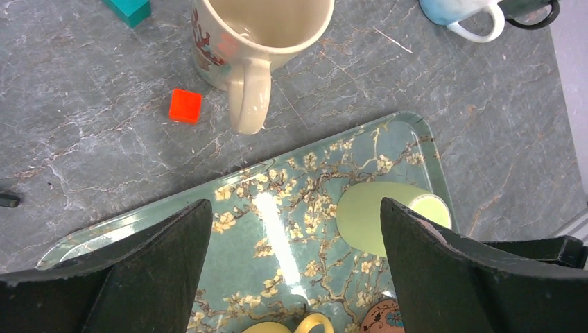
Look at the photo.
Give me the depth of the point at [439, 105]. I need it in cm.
42.7 cm
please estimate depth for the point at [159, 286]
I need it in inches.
3.6 in
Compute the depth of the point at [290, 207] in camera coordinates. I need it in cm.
32.7 cm
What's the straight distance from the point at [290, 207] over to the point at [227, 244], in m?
0.076 m
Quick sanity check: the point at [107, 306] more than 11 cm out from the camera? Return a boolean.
false
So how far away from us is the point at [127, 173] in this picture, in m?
0.271 m
